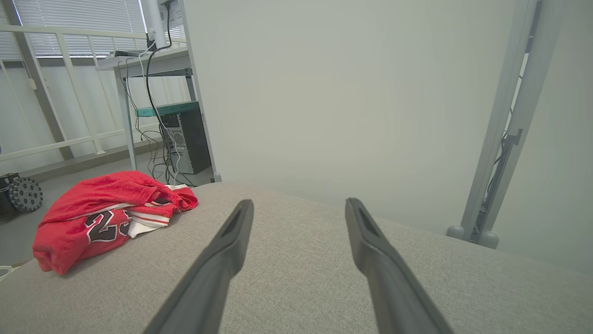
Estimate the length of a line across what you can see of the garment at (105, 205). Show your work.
True size ≈ 12.6 cm
Opposite edges: (92, 178), (123, 243)
Apparent size = √((123 − 92)² + (243 − 178)²) = 72 px
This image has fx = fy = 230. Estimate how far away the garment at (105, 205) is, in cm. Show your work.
Distance = focal length × true size / apparent size = 230 × 12.6 / 72 = 40.2 cm
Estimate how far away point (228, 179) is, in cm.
106.4
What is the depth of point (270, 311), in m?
0.250
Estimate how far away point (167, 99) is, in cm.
257.6
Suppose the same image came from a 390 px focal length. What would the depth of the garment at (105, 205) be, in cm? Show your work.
Distance = focal length × true size / apparent size = 390 × 12.6 / 72 = 68.2 cm
